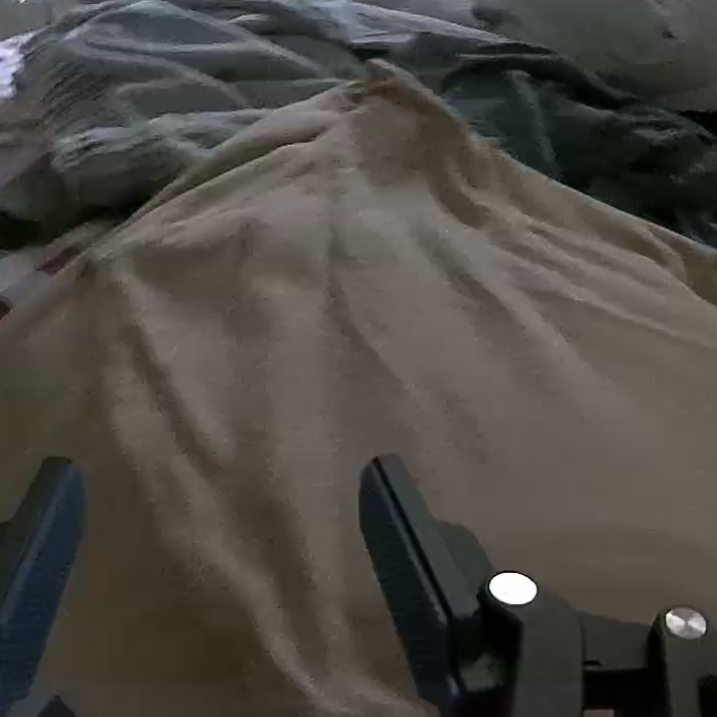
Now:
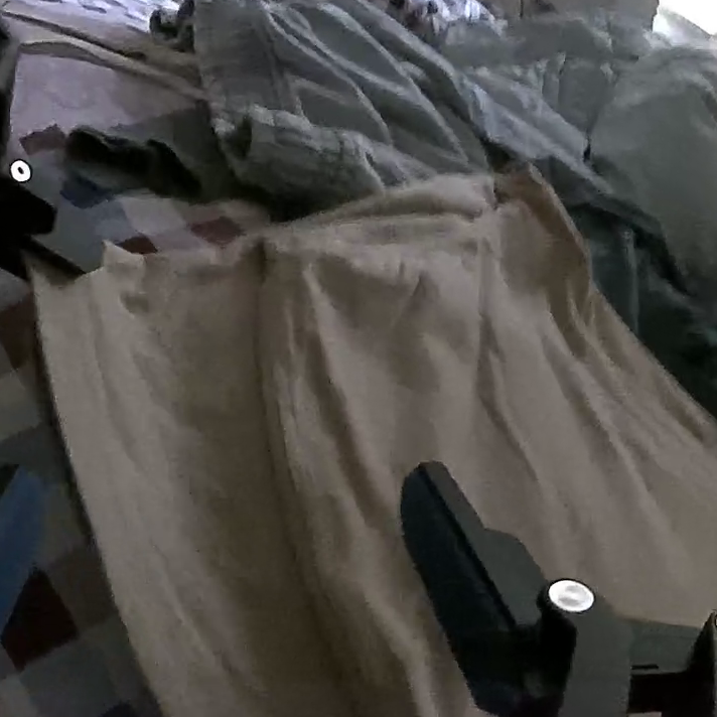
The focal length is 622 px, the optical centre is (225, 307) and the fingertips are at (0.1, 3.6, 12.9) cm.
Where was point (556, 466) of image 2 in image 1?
[427, 357]
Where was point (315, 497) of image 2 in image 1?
[151, 472]
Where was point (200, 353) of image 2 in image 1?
[48, 378]
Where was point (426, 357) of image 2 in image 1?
[259, 302]
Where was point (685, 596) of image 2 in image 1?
[621, 436]
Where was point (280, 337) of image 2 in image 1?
[106, 339]
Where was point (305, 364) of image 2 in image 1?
[132, 356]
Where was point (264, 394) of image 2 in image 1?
[102, 395]
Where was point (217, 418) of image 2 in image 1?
[68, 429]
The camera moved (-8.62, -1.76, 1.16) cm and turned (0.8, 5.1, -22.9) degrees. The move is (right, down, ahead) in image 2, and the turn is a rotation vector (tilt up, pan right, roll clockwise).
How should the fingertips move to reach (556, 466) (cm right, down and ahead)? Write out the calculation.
Match in image 1: (427, 357)
Lens distortion: too large to triangulate
Depth by eye ≈ 20.8 cm
Right of the camera ≈ 12.7 cm
Down from the camera ≈ 6.1 cm
From the fingertips = (right, down, depth) − fingertips = (12.7, 6.1, 20.8) − (0.1, 3.6, 12.9) = (12.6, 2.5, 7.9) cm
Is that point where the fingertips would close? no
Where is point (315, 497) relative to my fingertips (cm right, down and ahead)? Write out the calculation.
Match in image 1: (151, 472)
Lens distortion: small
Corrected for the turn = (151, 472) rotated by (-0.8, -5.1, 22.9) degrees = (33, 430)
Disparity in x = 33 − 315 = -282 px
Pixels from centre = 33 − 225 = -192 px
Depth = (focal length × move right − pixels from centre × move ahead) ÷ disparity = (622 × (-8.62) − (-192) × 1.16) ÷ (-282) = (-5361.64 − (-222.72)) ÷ (-282) = -5138.92 ÷ (-282) = 18.2 cm
Right of the camera ≈ 2.7 cm
Down from the camera ≈ 5.8 cm
From the fingertips = (right, down, depth) − fingertips = (2.7, 5.8, 18.2) − (0.1, 3.6, 12.9) = (2.6, 2.2, 5.3) cm
Is that point where the fingertips would close? no
